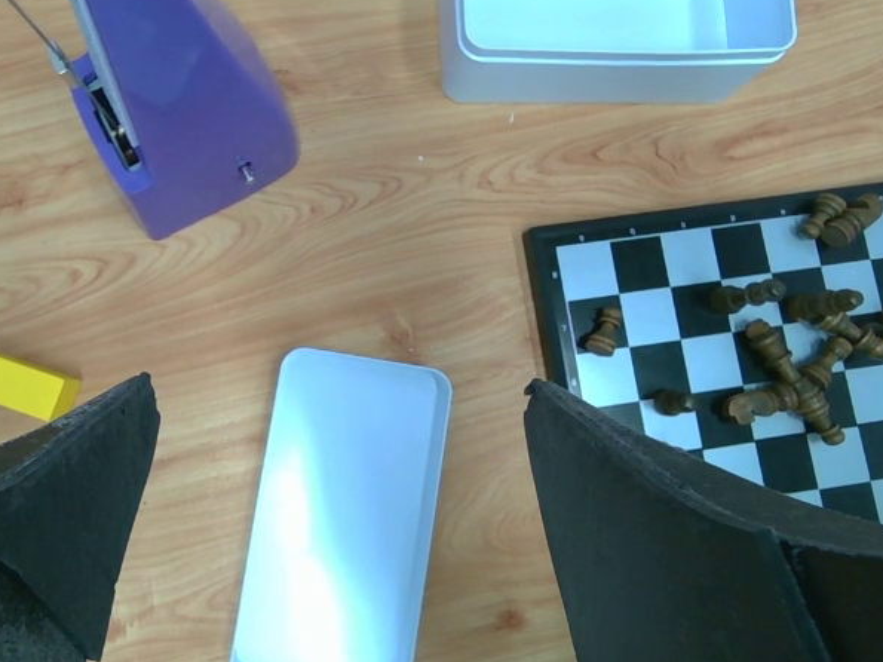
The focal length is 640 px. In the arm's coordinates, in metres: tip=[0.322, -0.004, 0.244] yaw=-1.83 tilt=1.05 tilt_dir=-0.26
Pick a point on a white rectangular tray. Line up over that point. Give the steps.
White rectangular tray: pixel (359, 422)
Going straight down, the gripper lands at: (342, 408)
Offset right in the image ≈ 0.010 m
Offset up in the image ≈ -0.008 m
Image right, in the arm's axes = (cos(yaw), sin(yaw)) = (cos(-1.83), sin(-1.83)) = (-0.256, -0.967)
Image up, in the arm's axes = (-sin(yaw), cos(yaw)) = (0.967, -0.256)
Move = offset right × image right + offset up × image up = 0.010 × (-0.256, -0.967) + (-0.008) × (0.967, -0.256) = (-0.010, -0.008) m
Target = tip + move = (0.322, -0.004) + (-0.010, -0.008) = (0.312, -0.012) m
Length of the move = √((-0.010)² + (-0.008)²) = 0.013 m
Lined up before moving (within 0.02 m)? 0.013 < 0.02, so yes
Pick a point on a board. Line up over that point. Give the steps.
Board: pixel (643, 264)
Going straight down, the gripper lands at: (342, 408)
Offset right in the image ≈ 0.178 m
Offset up in the image ≈ 0.085 m
Image right, in the arm's axes = (cos(yaw), sin(yaw)) = (cos(-1.83), sin(-1.83)) = (-0.256, -0.967)
Image up, in the arm's axes = (-sin(yaw), cos(yaw)) = (0.967, -0.256)
Move = offset right × image right + offset up × image up = 0.178 × (-0.256, -0.967) + 0.085 × (0.967, -0.256) = (0.037, -0.194) m
Target = tip + move = (0.322, -0.004) + (0.037, -0.194) = (0.359, -0.198) m
Length of the move = √(0.037² + (-0.194)²) = 0.197 m
Lined up before moving (within 0.02 m)? 0.197 ≥ 0.02, so no
